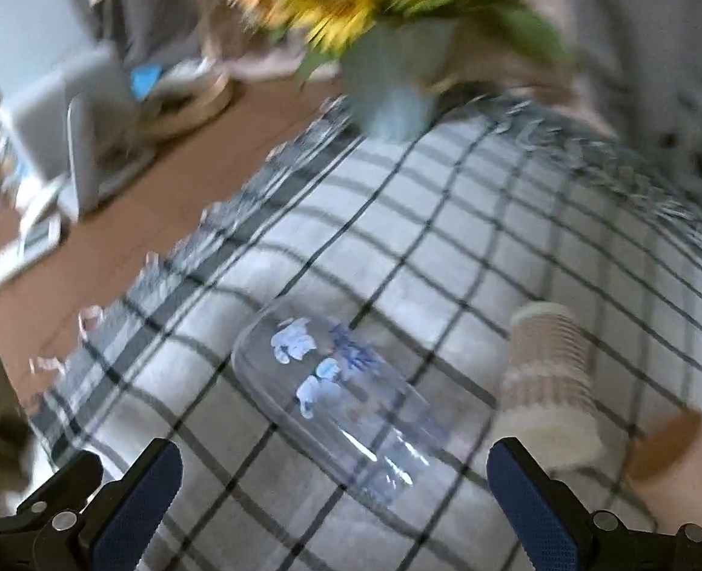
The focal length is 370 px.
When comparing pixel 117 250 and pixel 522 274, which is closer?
pixel 522 274

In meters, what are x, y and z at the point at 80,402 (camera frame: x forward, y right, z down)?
(0.237, -0.222, 0.089)

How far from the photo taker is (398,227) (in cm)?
33.1

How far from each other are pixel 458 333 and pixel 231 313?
0.174 meters

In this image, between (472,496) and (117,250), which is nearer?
(472,496)

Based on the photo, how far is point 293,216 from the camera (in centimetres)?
34.0

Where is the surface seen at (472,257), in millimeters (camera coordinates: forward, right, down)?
(310, 104, -25)

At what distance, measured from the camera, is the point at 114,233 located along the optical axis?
0.358 meters

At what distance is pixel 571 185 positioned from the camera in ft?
1.240

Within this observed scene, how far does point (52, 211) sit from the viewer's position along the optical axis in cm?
39.5

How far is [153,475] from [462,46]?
46.6 centimetres

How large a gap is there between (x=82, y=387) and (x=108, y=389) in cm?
3.1

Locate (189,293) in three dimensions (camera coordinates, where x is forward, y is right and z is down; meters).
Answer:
(0.294, -0.135, 0.004)

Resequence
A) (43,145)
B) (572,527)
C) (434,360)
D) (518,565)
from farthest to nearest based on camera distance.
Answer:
1. (43,145)
2. (434,360)
3. (518,565)
4. (572,527)

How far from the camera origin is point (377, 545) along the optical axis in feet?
0.601

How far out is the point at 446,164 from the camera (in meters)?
0.390

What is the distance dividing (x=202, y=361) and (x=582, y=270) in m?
0.340

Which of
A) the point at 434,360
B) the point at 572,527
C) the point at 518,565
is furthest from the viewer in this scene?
the point at 434,360

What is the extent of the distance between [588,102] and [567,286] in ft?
0.971

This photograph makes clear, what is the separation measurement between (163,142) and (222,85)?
12.9cm

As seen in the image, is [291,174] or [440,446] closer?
[440,446]

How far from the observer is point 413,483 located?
20.6 centimetres

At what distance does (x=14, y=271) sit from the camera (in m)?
0.326
